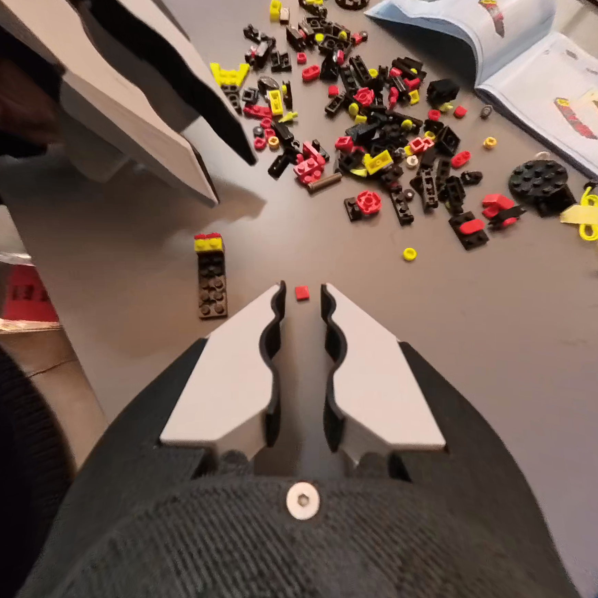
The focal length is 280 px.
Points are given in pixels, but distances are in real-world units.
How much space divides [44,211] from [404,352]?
23.6 cm

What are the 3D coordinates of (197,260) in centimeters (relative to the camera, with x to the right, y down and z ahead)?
(-6.4, -2.4, 17.7)

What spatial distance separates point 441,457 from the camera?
0.059 metres

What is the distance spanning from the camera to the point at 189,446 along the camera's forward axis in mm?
62

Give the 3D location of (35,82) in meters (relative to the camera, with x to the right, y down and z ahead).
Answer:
(-0.096, -0.079, 0.106)

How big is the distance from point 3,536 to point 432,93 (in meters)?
0.371

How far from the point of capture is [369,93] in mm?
217

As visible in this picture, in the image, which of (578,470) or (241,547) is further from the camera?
(578,470)

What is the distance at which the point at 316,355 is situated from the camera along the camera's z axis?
0.520 ft

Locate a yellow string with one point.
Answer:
(590, 223)

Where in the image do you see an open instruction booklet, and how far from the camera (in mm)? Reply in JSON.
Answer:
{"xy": [509, 51], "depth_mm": 227}

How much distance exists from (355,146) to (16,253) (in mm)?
282

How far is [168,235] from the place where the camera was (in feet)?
0.601

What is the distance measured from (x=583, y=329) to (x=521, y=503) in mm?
173

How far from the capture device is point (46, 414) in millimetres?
181

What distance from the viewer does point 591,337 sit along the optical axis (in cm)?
16.2

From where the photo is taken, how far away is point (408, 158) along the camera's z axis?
0.200 meters

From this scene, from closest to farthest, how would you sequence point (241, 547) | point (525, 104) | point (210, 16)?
point (241, 547) → point (525, 104) → point (210, 16)

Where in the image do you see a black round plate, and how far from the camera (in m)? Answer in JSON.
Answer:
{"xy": [538, 182], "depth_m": 0.187}

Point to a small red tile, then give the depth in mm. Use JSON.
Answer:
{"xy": [302, 293], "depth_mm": 167}

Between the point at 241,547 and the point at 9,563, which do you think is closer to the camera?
the point at 241,547
